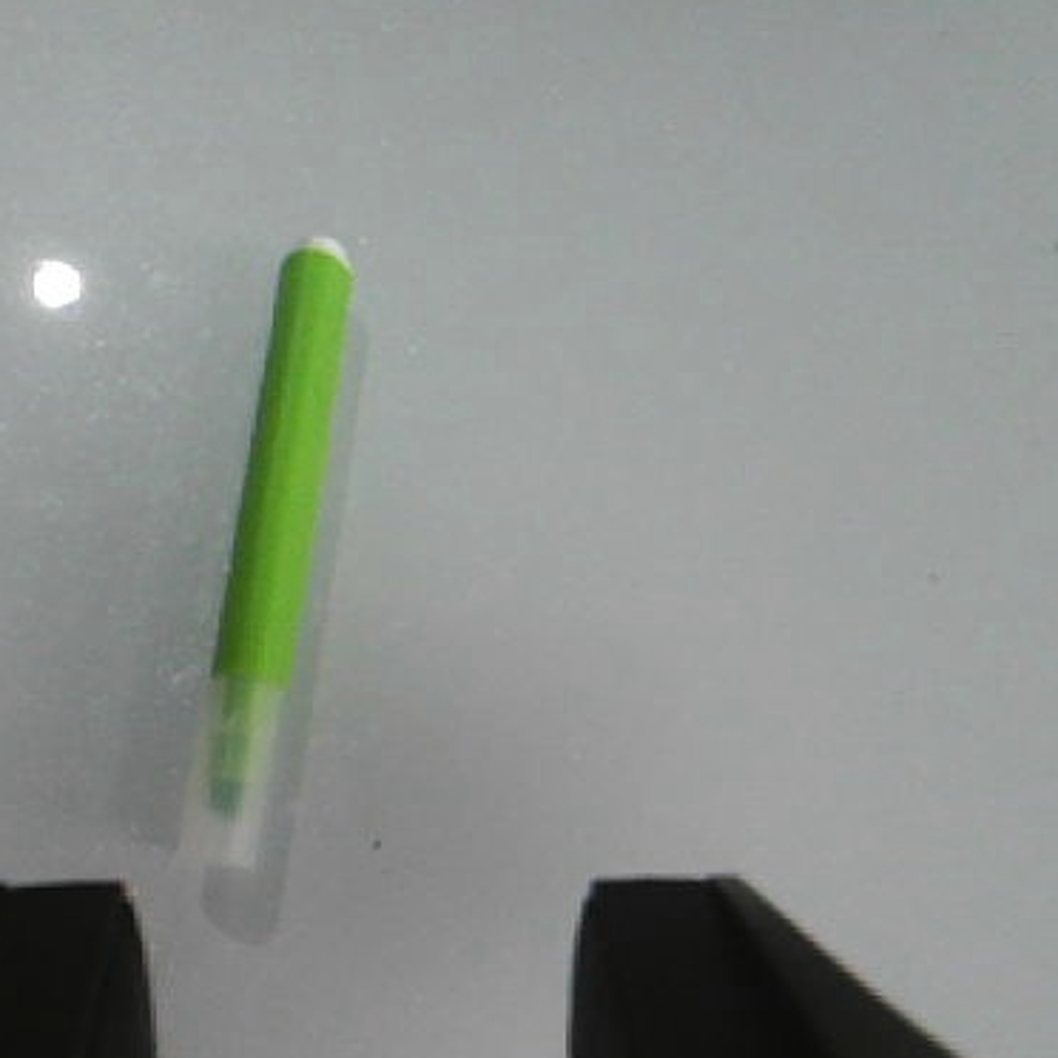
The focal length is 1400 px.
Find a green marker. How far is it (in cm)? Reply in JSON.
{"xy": [282, 496], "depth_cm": 28.3}
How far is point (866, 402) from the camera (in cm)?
30.1
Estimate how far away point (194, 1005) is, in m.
0.267
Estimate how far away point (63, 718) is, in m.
0.283
